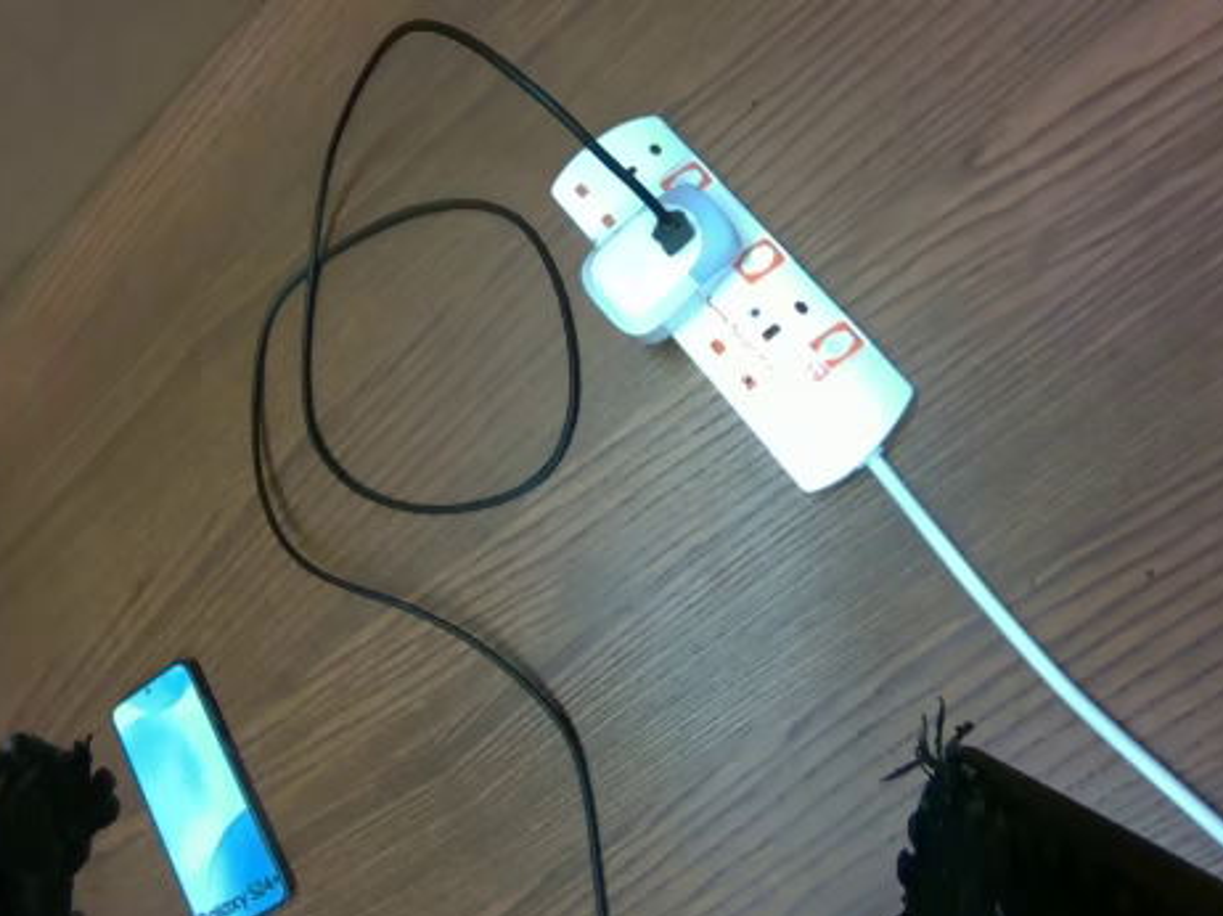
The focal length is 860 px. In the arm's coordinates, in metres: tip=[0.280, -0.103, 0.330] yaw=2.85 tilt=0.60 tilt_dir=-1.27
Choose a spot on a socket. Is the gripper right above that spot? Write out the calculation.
Socket: at (787, 356)
Going straight down, the gripper lands at: (769, 585)
Gap right in the image ≈ 0.012 m
Gap up in the image ≈ 0.106 m
Image right, in the arm's axes = (cos(yaw), sin(yaw)) = (cos(2.85), sin(2.85)) = (-0.958, 0.287)
Image up, in the arm's axes = (-sin(yaw), cos(yaw)) = (-0.287, -0.958)
Move = gap right × image right + gap up × image up = 0.012 × (-0.958, 0.287) + 0.106 × (-0.287, -0.958) = (-0.042, -0.098) m
New position = tip + move = (0.280, -0.103) + (-0.042, -0.098) = (0.238, -0.201) m
Distance to move = √((-0.042)² + (-0.098)²) = 0.107 m
Lined up (within 0.02 m)? 0.107 ≥ 0.02, so no
